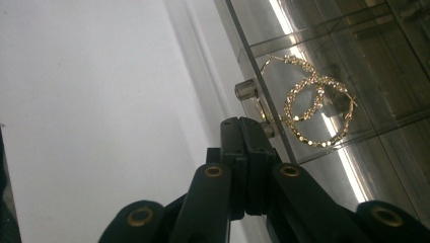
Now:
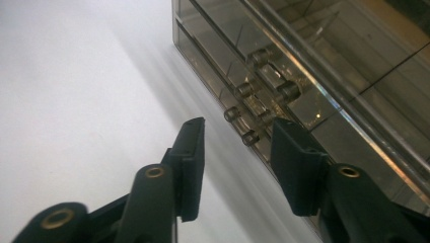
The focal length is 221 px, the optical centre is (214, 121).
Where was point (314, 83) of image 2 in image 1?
moved
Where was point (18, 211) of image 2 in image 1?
[109, 117]
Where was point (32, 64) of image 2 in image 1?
out of view
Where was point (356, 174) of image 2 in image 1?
on the gripper
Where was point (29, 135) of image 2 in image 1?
[121, 49]
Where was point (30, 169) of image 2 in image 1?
[120, 82]
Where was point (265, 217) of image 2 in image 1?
[333, 187]
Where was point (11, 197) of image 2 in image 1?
[103, 104]
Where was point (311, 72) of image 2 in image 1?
moved
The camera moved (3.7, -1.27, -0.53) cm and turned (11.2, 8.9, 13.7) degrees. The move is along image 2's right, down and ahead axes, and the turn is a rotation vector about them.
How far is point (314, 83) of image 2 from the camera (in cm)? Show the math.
Match in image 1: it moved, so can't triangulate
Depth ≈ 10.7 cm
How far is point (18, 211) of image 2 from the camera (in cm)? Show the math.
Match in image 1: (109, 117)
Lens distortion: small
With the camera's turn undone = (109, 117) rotated by (-11.2, -8.9, -13.7) degrees = (67, 195)
Shift in x = 67 − 18 = 49 px
Pixels from centre = 67 − 214 = -147 px
Depth = (focal length × move right − pixels from centre × move ahead) / shift = (221 × 3.7 − (-147) × (-0.53)) / 49 = (817.7 − 77.91) / 49 = 739.79 / 49 = 15.1 cm
